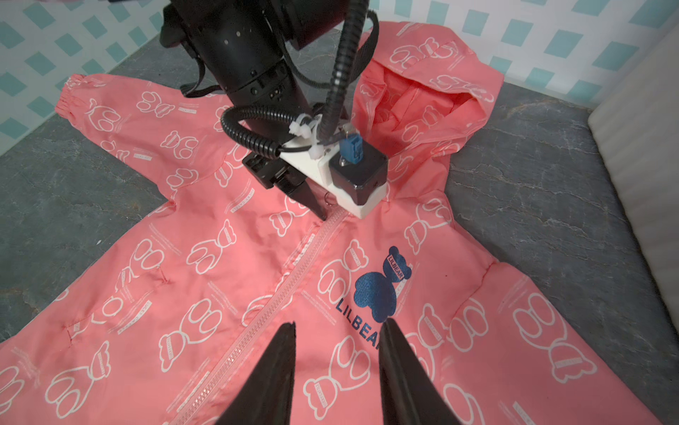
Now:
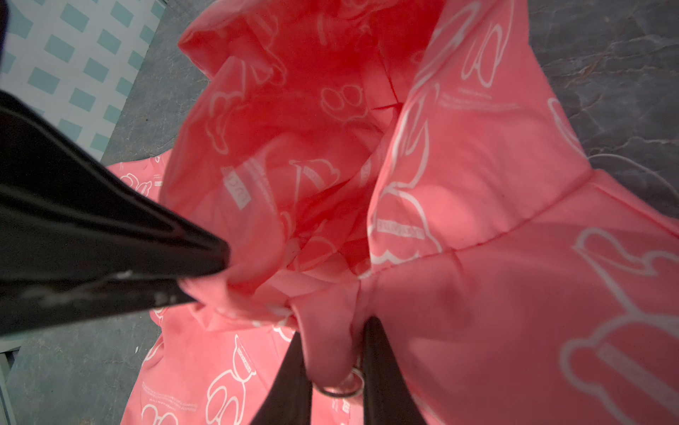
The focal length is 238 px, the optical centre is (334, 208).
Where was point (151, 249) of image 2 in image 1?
moved
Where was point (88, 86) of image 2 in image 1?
[108, 19]
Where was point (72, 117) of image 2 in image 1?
[80, 35]
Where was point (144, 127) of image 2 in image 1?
[155, 79]
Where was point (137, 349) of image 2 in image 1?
[100, 243]
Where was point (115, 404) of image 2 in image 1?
[61, 281]
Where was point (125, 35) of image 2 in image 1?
out of view
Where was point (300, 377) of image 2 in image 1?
on the gripper
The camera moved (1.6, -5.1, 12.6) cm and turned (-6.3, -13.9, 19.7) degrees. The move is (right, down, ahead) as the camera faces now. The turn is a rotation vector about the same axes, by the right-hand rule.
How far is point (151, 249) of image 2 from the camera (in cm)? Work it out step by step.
In image 1: it moved, so can't triangulate
Depth ≈ 6.8 cm
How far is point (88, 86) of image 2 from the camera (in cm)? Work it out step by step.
In image 1: (108, 19)
Lens distortion: small, but non-square pixels can throw off triangulation
Depth ≈ 46.4 cm
